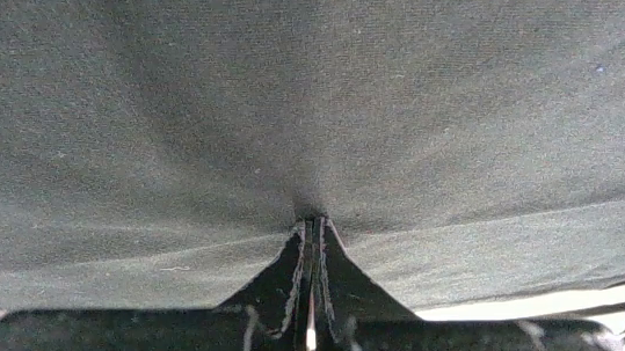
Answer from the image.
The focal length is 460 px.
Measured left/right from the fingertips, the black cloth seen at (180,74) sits 2.4cm left.
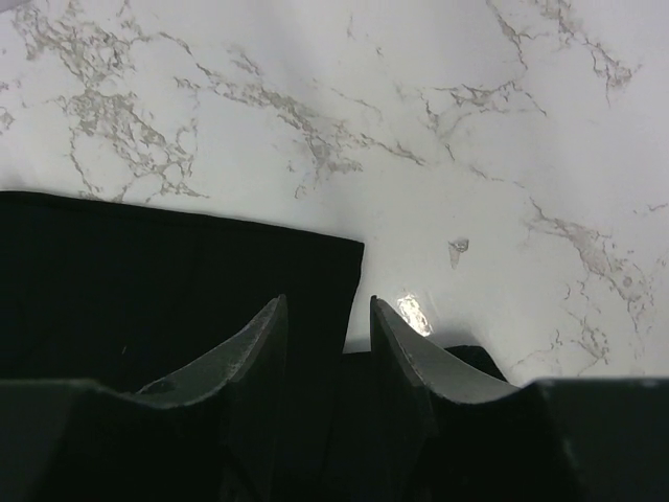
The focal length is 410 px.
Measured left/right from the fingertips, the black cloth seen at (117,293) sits 9.9cm left.
